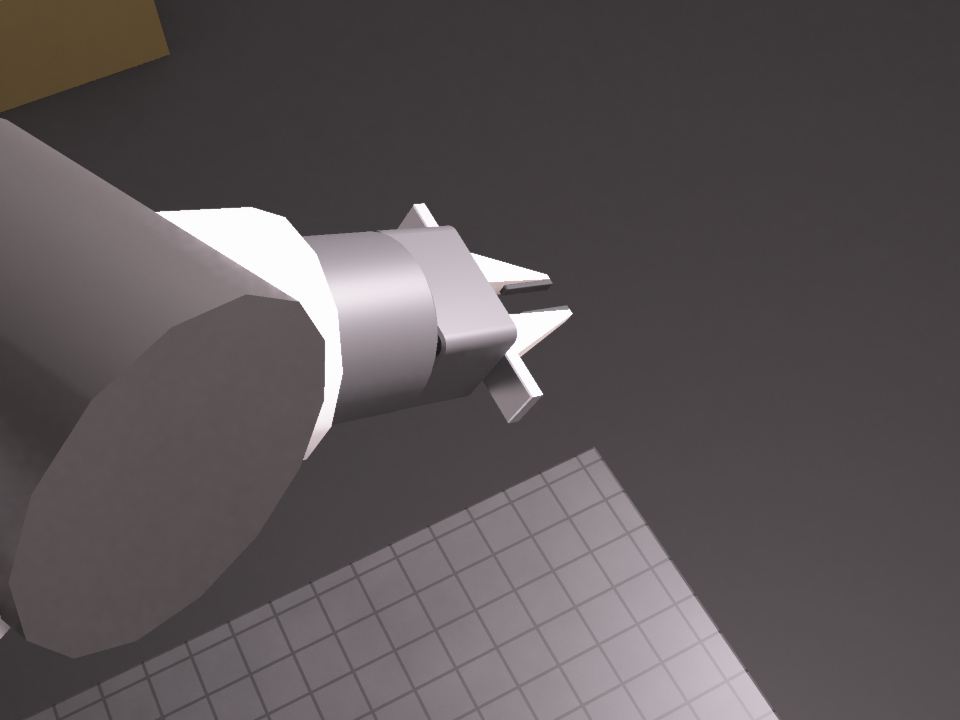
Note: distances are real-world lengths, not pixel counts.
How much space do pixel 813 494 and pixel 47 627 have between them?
1356mm

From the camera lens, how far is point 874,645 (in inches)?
54.98

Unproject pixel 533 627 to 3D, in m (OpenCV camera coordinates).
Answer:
(0.031, 0.153, 0.672)

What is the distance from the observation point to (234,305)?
0.882ft

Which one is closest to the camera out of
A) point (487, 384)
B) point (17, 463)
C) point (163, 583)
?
point (17, 463)

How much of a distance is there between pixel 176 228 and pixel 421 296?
86mm

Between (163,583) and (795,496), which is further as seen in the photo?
(795,496)

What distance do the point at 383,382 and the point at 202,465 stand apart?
0.079 metres

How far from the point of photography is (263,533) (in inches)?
59.06

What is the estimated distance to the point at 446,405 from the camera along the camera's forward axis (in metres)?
1.606

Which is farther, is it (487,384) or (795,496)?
(795,496)

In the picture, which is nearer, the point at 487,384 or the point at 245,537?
the point at 245,537

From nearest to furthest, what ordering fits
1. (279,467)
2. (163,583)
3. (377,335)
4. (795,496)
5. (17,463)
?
(17,463)
(163,583)
(279,467)
(377,335)
(795,496)

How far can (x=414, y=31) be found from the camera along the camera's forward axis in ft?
6.756

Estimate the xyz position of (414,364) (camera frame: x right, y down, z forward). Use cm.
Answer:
(-2.0, 0.1, 36.3)

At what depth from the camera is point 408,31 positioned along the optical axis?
6.757 feet

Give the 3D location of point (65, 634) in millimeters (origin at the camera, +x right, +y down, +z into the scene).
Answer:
(-98, 65, 279)

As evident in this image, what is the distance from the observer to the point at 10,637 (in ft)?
4.680

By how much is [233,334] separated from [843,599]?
129.5 centimetres

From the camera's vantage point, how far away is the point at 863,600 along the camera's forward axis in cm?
143.0

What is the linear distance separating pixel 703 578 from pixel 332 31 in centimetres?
117.4

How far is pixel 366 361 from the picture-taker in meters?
0.348

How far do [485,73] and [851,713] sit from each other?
117.5 centimetres
